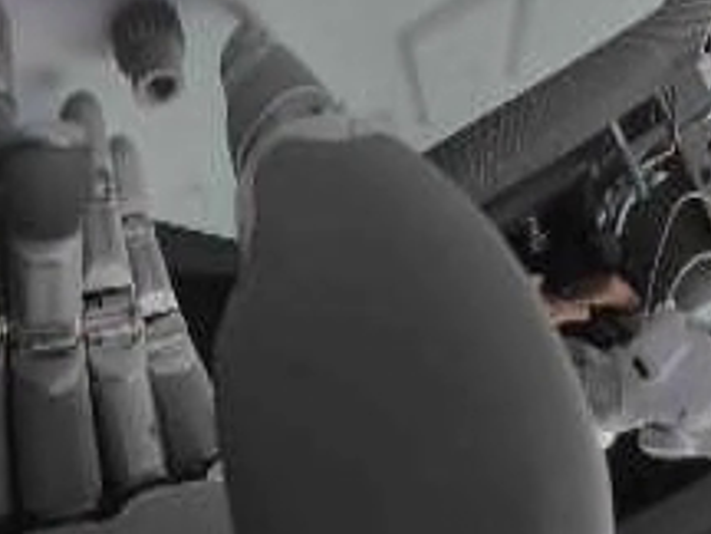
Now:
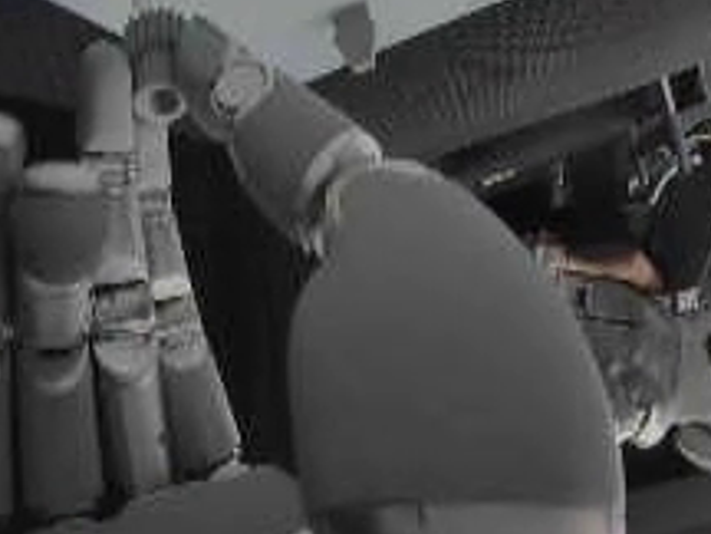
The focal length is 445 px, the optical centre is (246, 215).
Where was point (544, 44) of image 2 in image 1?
[480, 152]
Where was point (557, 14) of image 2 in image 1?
[484, 133]
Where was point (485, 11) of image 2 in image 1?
[426, 151]
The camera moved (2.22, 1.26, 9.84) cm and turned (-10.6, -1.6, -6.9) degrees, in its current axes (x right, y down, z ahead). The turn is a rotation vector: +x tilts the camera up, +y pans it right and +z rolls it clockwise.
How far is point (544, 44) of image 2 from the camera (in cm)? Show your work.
Same point in image 1: (480, 152)
Lens distortion: too large to triangulate
Depth ≈ 30.0 cm
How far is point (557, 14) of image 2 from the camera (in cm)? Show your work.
Same point in image 1: (484, 133)
Lens distortion: too large to triangulate
Depth ≈ 25.5 cm
